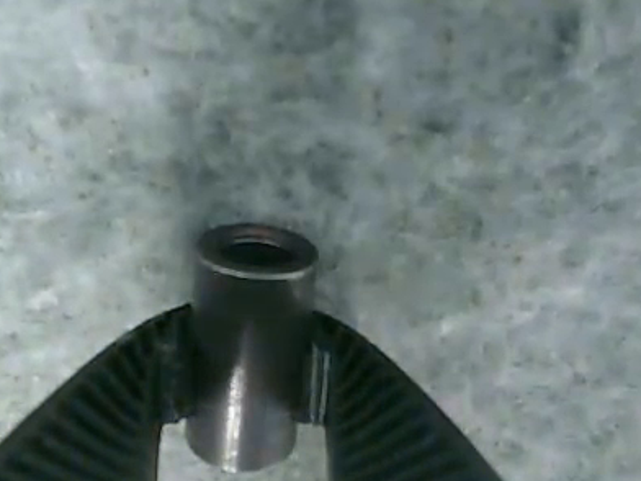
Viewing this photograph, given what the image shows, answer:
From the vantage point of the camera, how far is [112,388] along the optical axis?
10.3 centimetres

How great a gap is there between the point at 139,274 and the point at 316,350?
0.03 meters

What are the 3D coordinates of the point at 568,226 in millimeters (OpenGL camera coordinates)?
(40, 2, -121)

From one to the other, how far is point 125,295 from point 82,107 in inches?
1.34

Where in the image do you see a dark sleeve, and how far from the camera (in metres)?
(252,287), 0.105 metres

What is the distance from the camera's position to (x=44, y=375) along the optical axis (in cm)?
13.6

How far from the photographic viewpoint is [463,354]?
13.3 centimetres

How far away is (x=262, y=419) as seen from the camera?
115 mm

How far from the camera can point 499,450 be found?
5.67 inches

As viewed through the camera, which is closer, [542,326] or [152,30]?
[152,30]

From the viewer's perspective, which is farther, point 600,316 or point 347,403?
point 600,316

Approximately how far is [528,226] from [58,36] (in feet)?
0.26

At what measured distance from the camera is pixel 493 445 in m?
0.14

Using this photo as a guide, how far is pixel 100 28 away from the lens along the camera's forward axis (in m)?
0.11

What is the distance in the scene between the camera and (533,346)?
132 millimetres

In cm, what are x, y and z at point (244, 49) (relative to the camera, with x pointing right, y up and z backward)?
(-1.1, 2.8, -10.7)
